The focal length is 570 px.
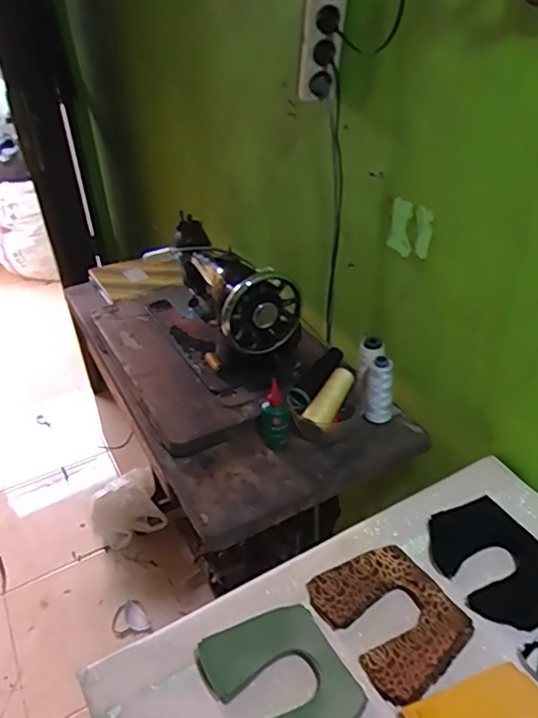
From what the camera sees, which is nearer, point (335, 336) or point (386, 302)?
point (386, 302)

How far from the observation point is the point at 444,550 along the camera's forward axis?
71.6 centimetres

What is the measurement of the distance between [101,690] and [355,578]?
0.300 metres

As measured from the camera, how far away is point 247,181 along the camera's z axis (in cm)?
126.6

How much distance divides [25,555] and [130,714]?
4.232 ft

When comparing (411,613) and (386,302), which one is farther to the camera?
(386,302)

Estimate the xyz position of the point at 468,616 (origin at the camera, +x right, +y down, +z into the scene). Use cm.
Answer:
(22.6, 29.1, 64.4)

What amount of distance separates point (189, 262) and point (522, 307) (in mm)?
620

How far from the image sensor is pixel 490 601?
652 millimetres

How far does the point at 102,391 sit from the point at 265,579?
1.756 m

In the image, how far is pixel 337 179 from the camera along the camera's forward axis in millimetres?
964

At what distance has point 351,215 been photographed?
978mm

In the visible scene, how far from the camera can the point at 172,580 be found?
1.608 m

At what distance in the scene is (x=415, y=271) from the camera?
35.58 inches

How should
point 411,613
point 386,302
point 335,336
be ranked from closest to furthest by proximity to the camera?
1. point 411,613
2. point 386,302
3. point 335,336

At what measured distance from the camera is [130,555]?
1.646 meters

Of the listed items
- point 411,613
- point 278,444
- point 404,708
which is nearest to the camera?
point 404,708

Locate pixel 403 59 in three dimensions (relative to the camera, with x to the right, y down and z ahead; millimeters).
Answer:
(181, -404, 767)

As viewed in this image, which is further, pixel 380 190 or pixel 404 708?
pixel 380 190

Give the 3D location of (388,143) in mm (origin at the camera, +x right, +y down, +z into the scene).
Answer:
(180, -325, 860)

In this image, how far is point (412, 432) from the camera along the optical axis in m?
0.910

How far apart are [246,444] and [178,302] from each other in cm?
46.5

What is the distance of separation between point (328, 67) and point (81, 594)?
4.693 ft
